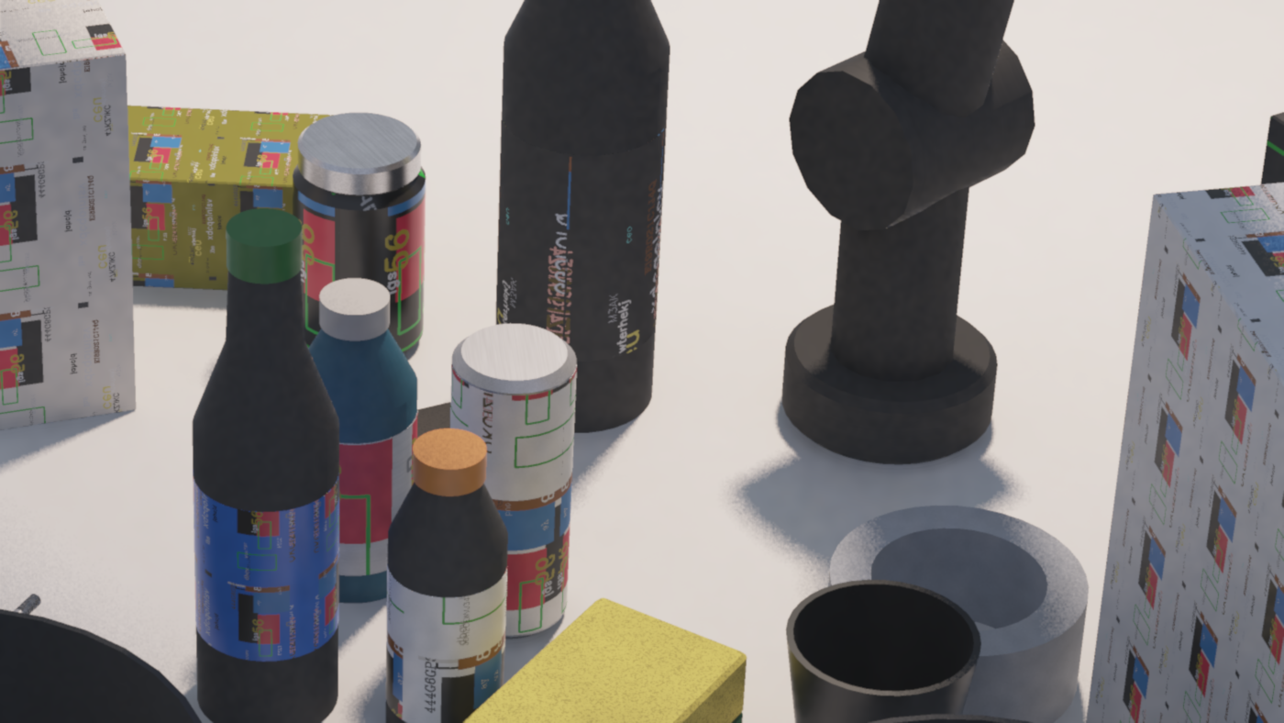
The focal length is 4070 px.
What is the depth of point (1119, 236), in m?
2.091
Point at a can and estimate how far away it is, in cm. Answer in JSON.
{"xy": [524, 457], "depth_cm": 171.9}
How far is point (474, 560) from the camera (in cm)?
165.1
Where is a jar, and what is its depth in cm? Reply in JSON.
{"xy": [362, 215], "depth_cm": 190.3}
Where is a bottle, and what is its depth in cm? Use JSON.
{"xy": [266, 496], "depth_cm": 164.3}
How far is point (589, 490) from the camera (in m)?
1.874
